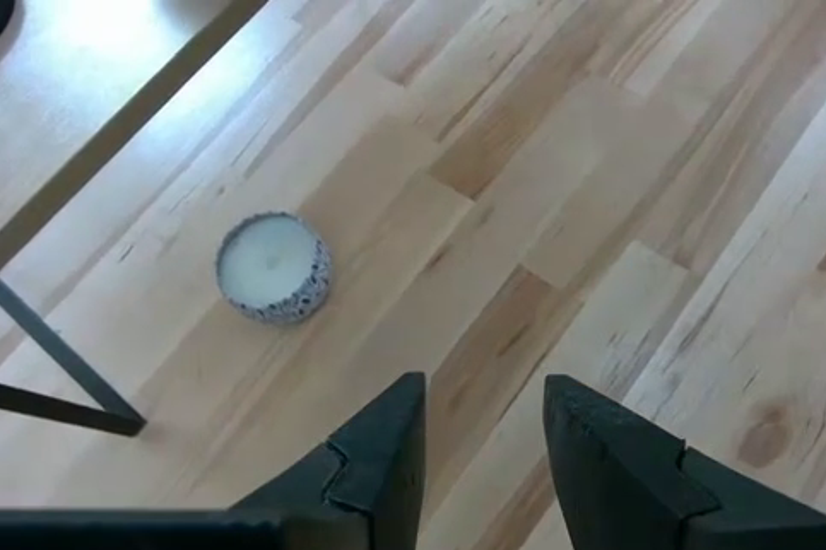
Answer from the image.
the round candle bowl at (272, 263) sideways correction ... Left: 4 in
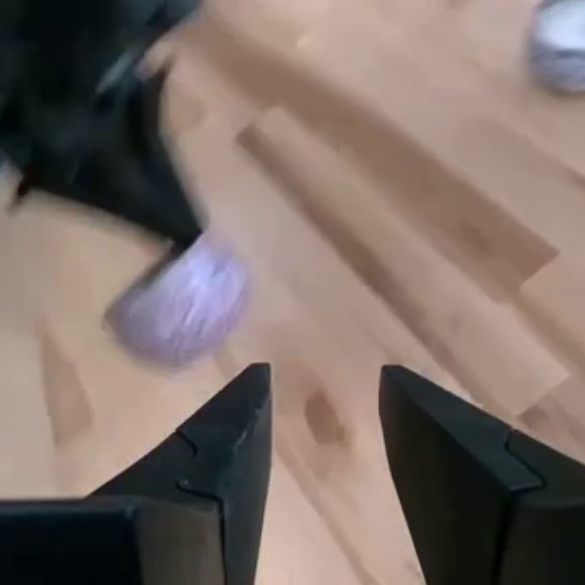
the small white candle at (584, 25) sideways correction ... Right: 6 in
